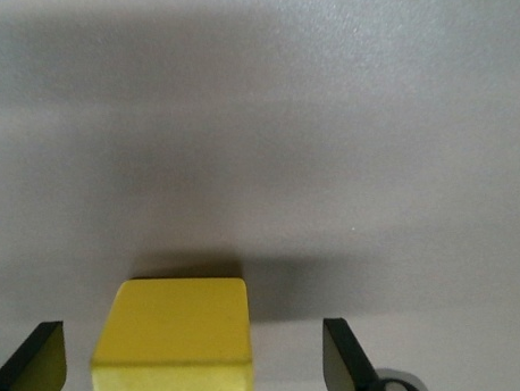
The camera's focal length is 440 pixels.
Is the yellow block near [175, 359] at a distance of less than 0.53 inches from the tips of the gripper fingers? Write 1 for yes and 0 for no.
0
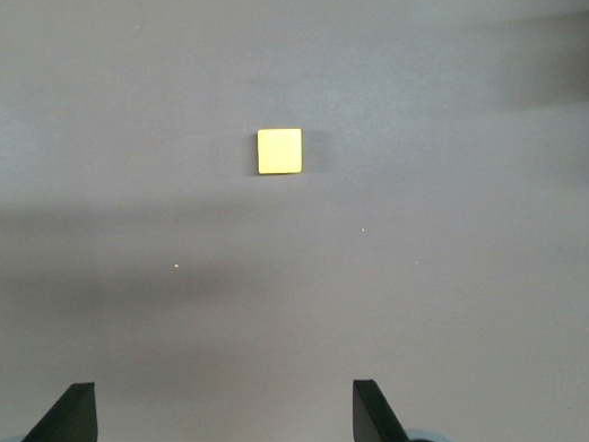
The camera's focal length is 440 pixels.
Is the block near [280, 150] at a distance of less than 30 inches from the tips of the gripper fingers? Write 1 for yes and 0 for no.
1
